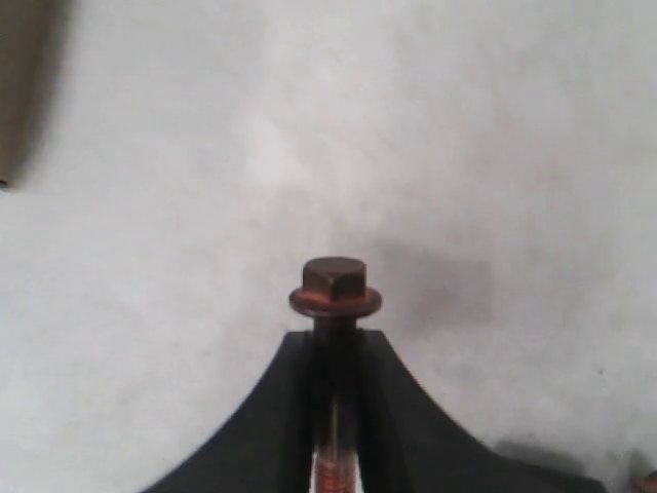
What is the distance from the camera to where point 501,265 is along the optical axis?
0.571 ft

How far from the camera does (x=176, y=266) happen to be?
17.8cm

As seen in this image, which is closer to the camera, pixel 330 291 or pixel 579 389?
pixel 330 291

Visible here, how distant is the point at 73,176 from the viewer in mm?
177

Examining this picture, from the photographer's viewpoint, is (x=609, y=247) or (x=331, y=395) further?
(x=609, y=247)

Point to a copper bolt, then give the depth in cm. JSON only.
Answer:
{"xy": [335, 287], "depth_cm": 9.9}

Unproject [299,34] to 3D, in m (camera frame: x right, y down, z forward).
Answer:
(-0.010, -0.063, 0.169)

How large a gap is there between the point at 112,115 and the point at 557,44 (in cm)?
15.1

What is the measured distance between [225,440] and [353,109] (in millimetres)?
123

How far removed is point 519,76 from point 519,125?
0.053 ft

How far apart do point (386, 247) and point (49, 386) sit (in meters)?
0.129

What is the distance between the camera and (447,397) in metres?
0.175

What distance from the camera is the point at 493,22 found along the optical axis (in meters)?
0.167

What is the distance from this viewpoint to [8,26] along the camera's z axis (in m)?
0.161

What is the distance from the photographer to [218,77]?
0.172 metres

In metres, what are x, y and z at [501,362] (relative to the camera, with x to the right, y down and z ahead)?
(0.059, 0.047, 0.175)

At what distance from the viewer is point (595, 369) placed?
0.174 m
